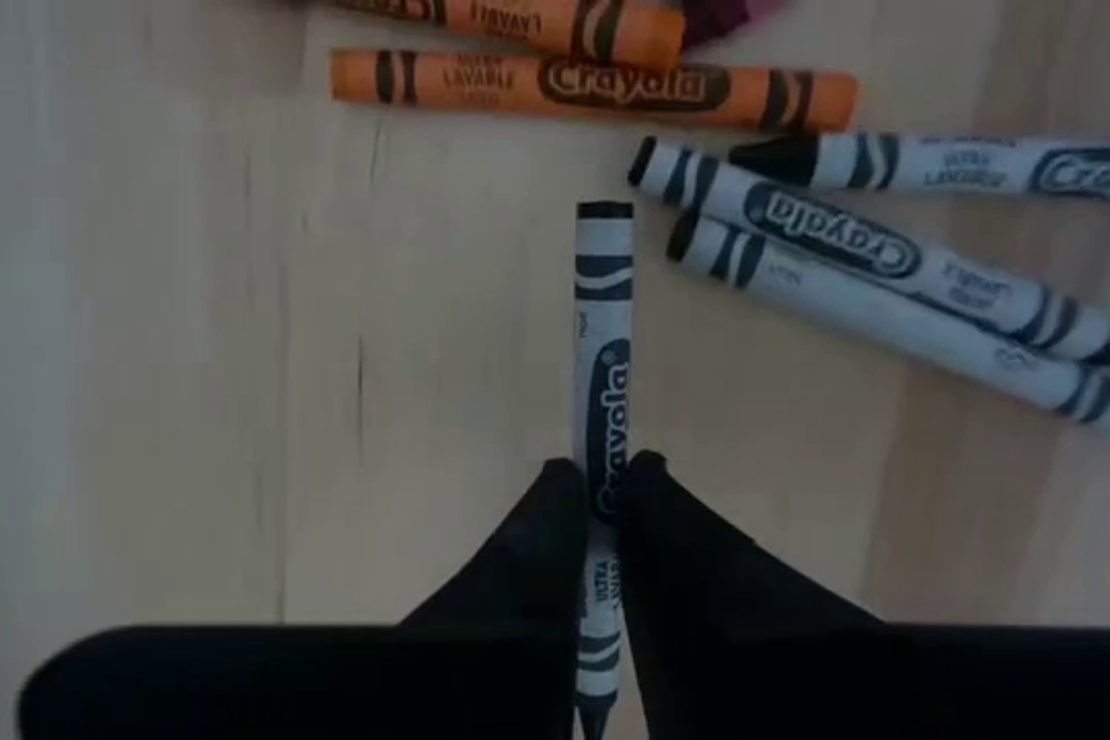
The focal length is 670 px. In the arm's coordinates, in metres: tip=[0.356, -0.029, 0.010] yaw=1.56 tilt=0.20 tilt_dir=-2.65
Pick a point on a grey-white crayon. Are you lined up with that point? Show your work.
Grey-white crayon: pixel (1000, 299)
Spot straight below the gripper: (595, 458)
Gap right in the image ≈ 0.064 m
Gap up in the image ≈ 0.031 m
Image right, in the arm's axes = (cos(yaw), sin(yaw)) = (cos(1.56), sin(1.56)) = (0.011, 1.000)
Image up, in the arm's axes = (-sin(yaw), cos(yaw)) = (-1.000, 0.011)
Move = gap right × image right + gap up × image up = 0.064 × (0.011, 1.000) + 0.031 × (-1.000, 0.011) = (-0.030, 0.064) m
Goal = tip + move = (0.356, -0.029) + (-0.030, 0.064) = (0.326, 0.035) m
Length of the move = √((-0.030)² + 0.064²) = 0.071 m
Lined up (within 0.02 m)? 0.071 ≥ 0.02, so no
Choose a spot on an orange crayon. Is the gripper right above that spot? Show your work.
Orange crayon: pixel (765, 99)
Spot straight below the gripper: (595, 458)
Gap right in the image ≈ 0.025 m
Gap up in the image ≈ 0.061 m
Image right, in the arm's axes = (cos(yaw), sin(yaw)) = (cos(1.56), sin(1.56)) = (0.011, 1.000)
Image up, in the arm's axes = (-sin(yaw), cos(yaw)) = (-1.000, 0.011)
Move = gap right × image right + gap up × image up = 0.025 × (0.011, 1.000) + 0.061 × (-1.000, 0.011) = (-0.061, 0.026) m
Goal = tip + move = (0.356, -0.029) + (-0.061, 0.026) = (0.295, -0.003) m
Length of the move = √((-0.061)² + 0.026²) = 0.066 m
Lined up (within 0.02 m)? 0.066 ≥ 0.02, so no
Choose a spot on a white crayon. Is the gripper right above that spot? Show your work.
White crayon: pixel (605, 229)
Spot straight below the gripper: (595, 458)
Gap right in the image ≈ 0.002 m
Gap up in the image ≈ 0.041 m
Image right, in the arm's axes = (cos(yaw), sin(yaw)) = (cos(1.56), sin(1.56)) = (0.011, 1.000)
Image up, in the arm's axes = (-sin(yaw), cos(yaw)) = (-1.000, 0.011)
Move = gap right × image right + gap up × image up = 0.002 × (0.011, 1.000) + 0.041 × (-1.000, 0.011) = (-0.041, 0.002) m
Goal = tip + move = (0.356, -0.029) + (-0.041, 0.002) = (0.315, -0.027) m
Length of the move = √((-0.041)² + 0.002²) = 0.041 m
Lined up (within 0.02 m)? 0.041 ≥ 0.02, so no
